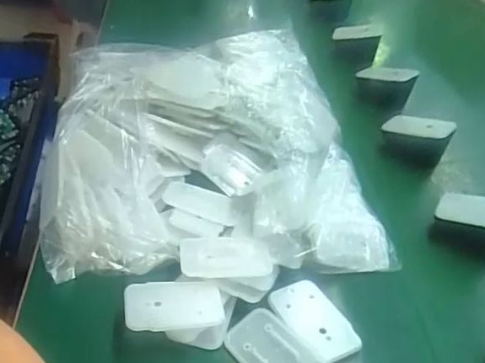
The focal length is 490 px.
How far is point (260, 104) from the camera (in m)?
0.433
